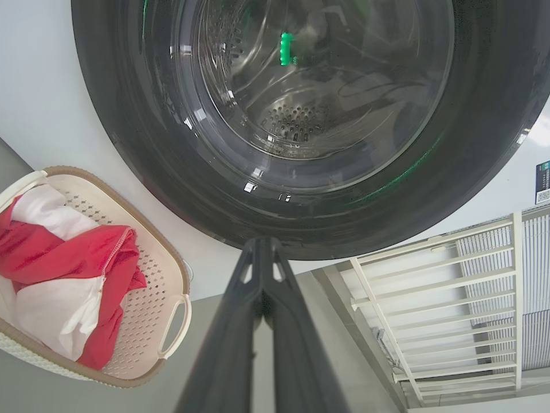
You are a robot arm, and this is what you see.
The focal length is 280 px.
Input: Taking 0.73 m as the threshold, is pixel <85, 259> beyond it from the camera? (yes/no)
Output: No
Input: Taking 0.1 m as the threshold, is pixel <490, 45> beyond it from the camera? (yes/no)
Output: Yes
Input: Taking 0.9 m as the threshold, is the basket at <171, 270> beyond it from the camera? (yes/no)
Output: No
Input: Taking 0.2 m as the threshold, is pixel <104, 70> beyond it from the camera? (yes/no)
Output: Yes
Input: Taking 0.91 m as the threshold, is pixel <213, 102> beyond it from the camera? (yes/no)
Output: No
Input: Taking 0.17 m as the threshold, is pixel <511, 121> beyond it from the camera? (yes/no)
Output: Yes
